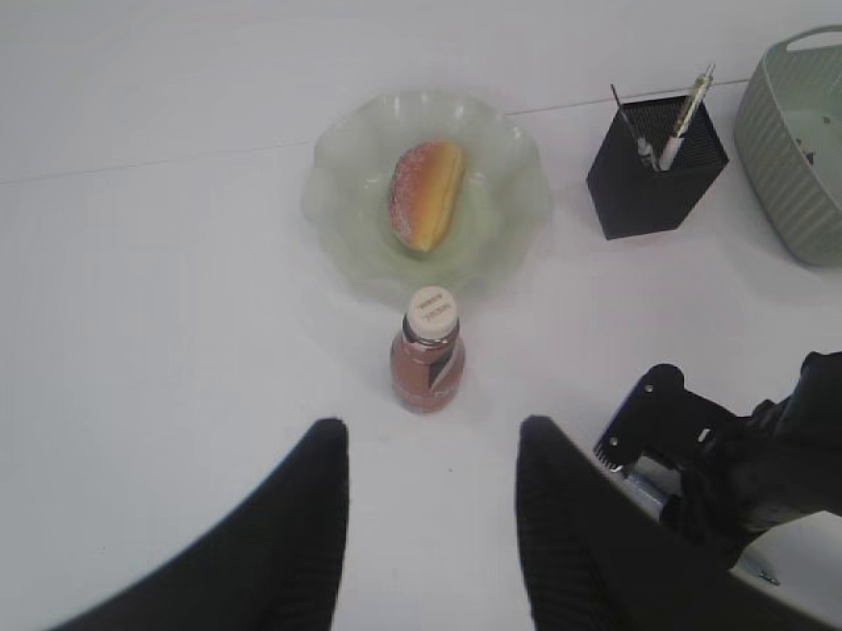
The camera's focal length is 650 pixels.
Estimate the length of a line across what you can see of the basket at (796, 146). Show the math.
Real span ≈ 20.0 cm
Edges: (788, 38), (788, 250)
Apparent span = 250 − 38 = 212 px
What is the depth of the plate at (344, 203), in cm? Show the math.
Real span ≈ 21.4 cm
Edges: (330, 255), (524, 133)
Apparent span = √((524 − 330)² + (255 − 133)²) = 229 px
Distance = focal length × real span ÷ apparent span = 650 × 21.4 ÷ 229 = 60.7 cm
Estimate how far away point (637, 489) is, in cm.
51.2
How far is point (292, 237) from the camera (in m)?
0.607
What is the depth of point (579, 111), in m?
0.677
